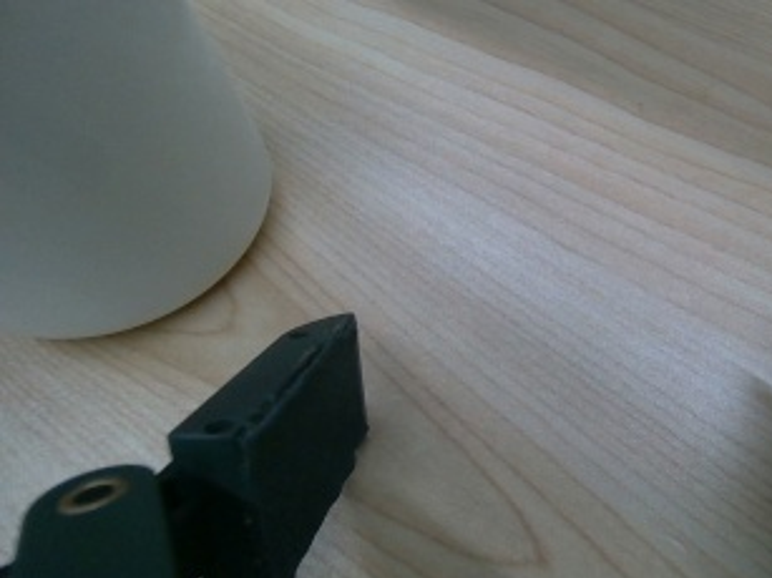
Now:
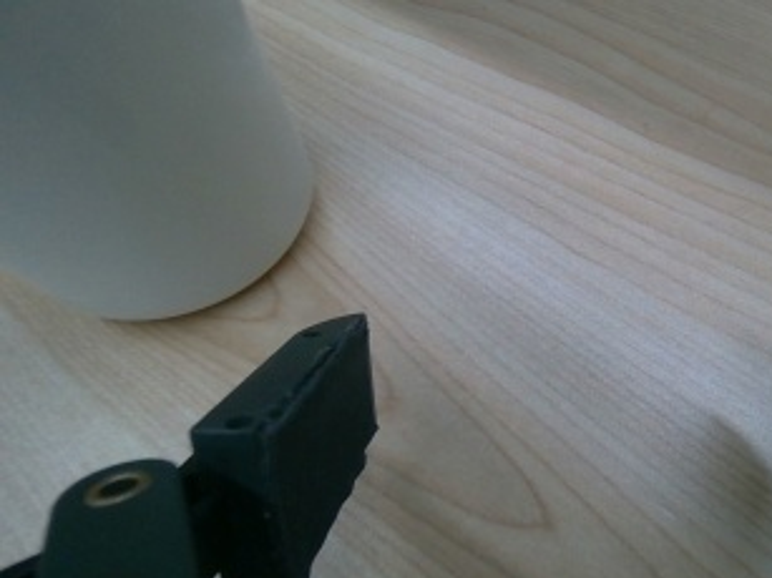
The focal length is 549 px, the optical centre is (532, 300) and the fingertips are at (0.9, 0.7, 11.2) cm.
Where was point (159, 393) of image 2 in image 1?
[99, 421]
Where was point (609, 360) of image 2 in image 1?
[607, 369]
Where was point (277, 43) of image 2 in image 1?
[235, 24]
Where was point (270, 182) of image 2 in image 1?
[219, 178]
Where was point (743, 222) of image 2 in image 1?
[750, 209]
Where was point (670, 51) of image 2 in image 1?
[665, 23]
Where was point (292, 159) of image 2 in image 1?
[247, 152]
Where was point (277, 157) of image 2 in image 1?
[228, 149]
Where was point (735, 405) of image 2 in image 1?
[746, 416]
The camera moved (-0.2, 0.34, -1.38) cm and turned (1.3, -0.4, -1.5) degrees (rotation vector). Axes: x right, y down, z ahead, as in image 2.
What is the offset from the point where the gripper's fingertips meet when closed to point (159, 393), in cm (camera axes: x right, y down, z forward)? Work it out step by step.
Match in image 1: (99, 421)
Lens distortion: small
Corrected for the turn = (99, 421) rotated by (-1.3, 0.4, 1.5) degrees = (100, 422)
Disparity in x = 100 − 159 = -59 px
Pixels from centre = 100 − 532 = -432 px
Depth = (focal length × move right − pixels from centre × move ahead) ÷ disparity = (549 × (-0.2) − (-432) × (-1.38)) ÷ (-59) = (-109.8 − 596.16) ÷ (-59) = -705.96 ÷ (-59) = 12.0 cm
Right of the camera = (x − centre x) × depth ÷ focal length = (159 − 532) × 12.0 ÷ 549 = -8.2 cm
Down from the camera = (y − centre y) × depth ÷ focal length = (393 − 300) × 12.0 ÷ 549 = 2.0 cm
Offset = (right, down, depth) − fingertips = (-8.2, 2.0, 12.0) − (0.9, 0.7, 11.2) = (-9.1, 1.3, 0.8) cm
Would closing now pinch that exact spot? no
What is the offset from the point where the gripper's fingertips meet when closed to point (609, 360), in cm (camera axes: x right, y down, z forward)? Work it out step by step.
Match in image 1: (607, 369)
Lens distortion: small
Corrected for the turn = (607, 369) rotated by (-1.3, 0.4, 1.5) degrees = (609, 384)
Disparity in y = 384 − 360 = 24 px
Pixels from centre = 384 − 300 = 84 px
Depth = (focal length × move down − pixels from centre × move ahead) ÷ disparity = (549 × 0.34 − 84 × (-1.38)) ÷ 24 = (186.66 − (-115.92)) ÷ 24 = 302.58 ÷ 24 = 12.6 cm
Right of the camera = (x − centre x) × depth ÷ focal length = (609 − 532) × 12.6 ÷ 549 = 1.8 cm
Down from the camera = (y − centre y) × depth ÷ focal length = (360 − 300) × 12.6 ÷ 549 = 1.4 cm
Offset = (right, down, depth) − fingertips = (1.8, 1.4, 12.6) − (0.9, 0.7, 11.2) = (0.9, 0.7, 1.4) cm
Would closing now pinch that exact spot? maybe
